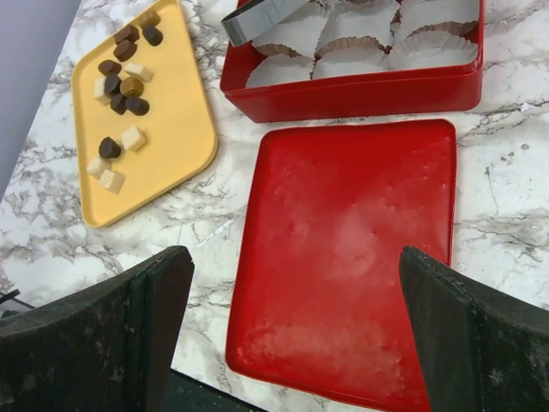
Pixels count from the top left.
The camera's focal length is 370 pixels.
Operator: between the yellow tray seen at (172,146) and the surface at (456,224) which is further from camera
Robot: the yellow tray seen at (172,146)
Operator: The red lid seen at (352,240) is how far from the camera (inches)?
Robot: 13.5 inches
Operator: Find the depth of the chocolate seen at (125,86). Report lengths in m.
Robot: 0.539 meters
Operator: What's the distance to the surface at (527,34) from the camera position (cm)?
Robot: 31.7 centimeters
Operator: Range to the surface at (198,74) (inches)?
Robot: 19.4 inches
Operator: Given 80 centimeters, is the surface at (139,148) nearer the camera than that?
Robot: yes
